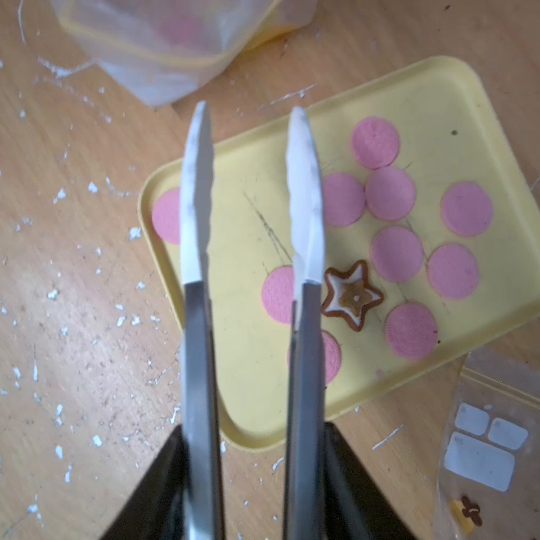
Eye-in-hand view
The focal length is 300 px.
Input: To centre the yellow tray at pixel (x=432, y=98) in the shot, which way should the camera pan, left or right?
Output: Right.
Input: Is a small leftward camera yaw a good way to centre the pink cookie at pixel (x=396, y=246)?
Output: No.
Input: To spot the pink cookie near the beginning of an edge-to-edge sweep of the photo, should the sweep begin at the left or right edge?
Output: Right.
